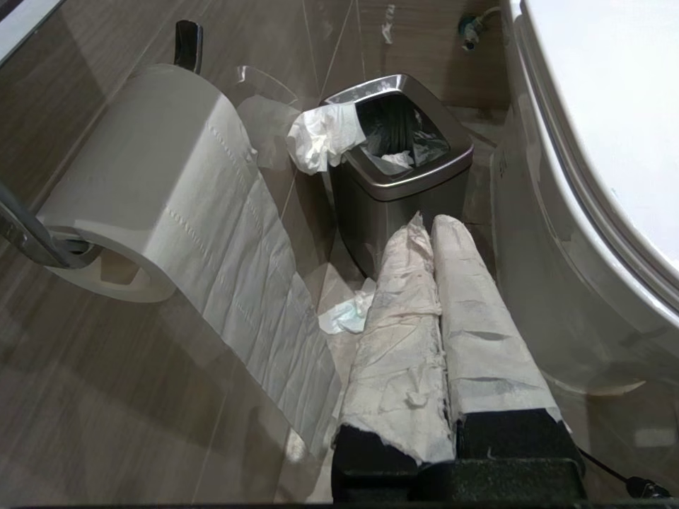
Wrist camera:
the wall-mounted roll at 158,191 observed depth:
21.5 cm.
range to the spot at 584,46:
47.4 cm.
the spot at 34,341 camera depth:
27.2 cm.
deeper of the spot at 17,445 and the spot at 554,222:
The spot at 554,222.
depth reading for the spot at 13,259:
25.3 cm.
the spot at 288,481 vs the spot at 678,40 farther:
The spot at 288,481.
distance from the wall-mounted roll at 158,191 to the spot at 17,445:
17.3 cm.
